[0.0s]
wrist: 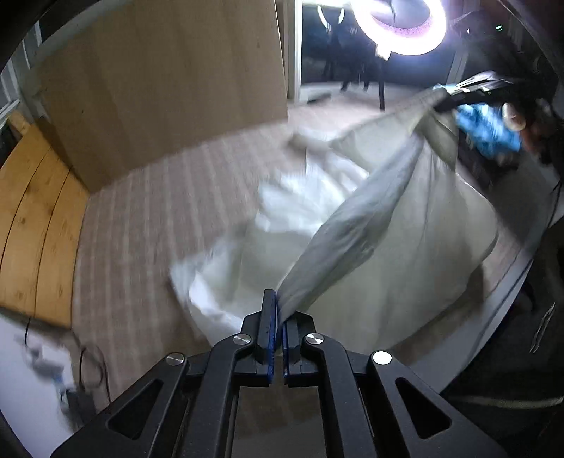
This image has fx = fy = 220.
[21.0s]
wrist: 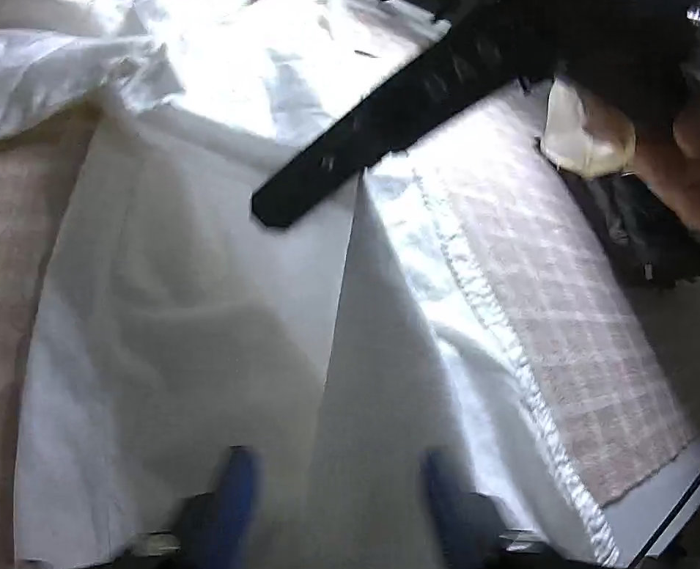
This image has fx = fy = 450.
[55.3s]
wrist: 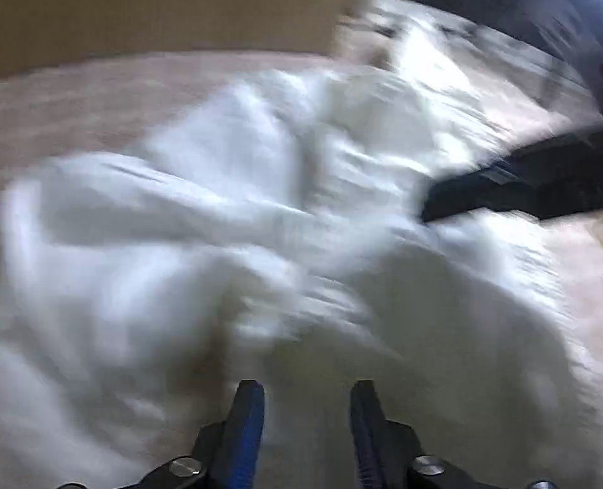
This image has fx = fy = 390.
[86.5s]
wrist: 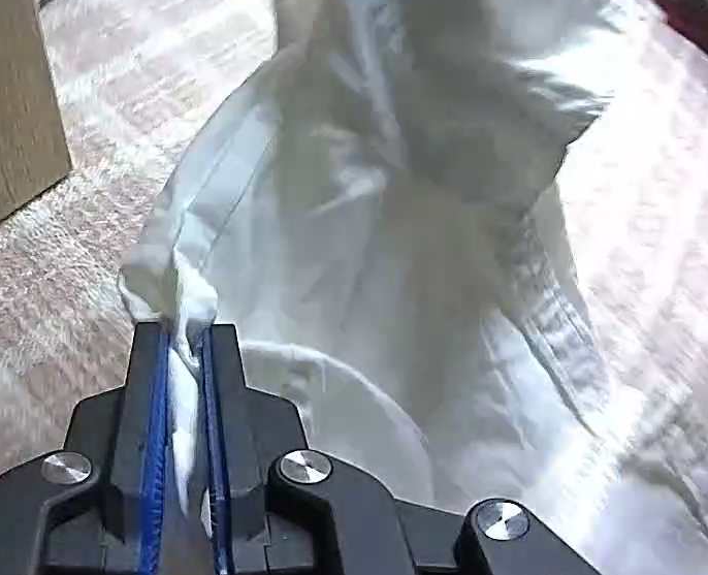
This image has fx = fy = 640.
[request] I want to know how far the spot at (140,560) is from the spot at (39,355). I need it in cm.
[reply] In the real scene, the spot at (140,560) and the spot at (39,355) are separated by 13.2 cm, point to point.
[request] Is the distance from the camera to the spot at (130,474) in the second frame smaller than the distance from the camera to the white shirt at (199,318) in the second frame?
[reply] Yes.
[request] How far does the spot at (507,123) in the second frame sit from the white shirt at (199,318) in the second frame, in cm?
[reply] A string stretched from the white shirt at (199,318) in the second frame to the spot at (507,123) in the second frame would measure 50.8 cm.
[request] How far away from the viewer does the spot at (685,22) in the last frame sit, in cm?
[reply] The spot at (685,22) in the last frame is at a depth of 37.6 cm.
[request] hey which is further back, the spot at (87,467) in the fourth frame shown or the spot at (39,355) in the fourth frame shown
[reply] When the spot at (87,467) in the fourth frame shown and the spot at (39,355) in the fourth frame shown are compared by camera distance, the farther is the spot at (39,355) in the fourth frame shown.
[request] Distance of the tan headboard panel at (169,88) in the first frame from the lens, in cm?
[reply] The distance from the camera to the tan headboard panel at (169,88) in the first frame comes out to 33.0 cm.
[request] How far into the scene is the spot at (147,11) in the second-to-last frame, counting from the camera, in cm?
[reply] Seen from the camera, the spot at (147,11) in the second-to-last frame lies at a depth of 26.8 cm.
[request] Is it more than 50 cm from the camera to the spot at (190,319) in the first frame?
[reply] No.
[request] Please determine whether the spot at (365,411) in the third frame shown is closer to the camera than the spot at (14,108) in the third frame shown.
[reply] Yes.
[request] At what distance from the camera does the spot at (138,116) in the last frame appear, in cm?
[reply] The spot at (138,116) in the last frame is at a depth of 21.9 cm.
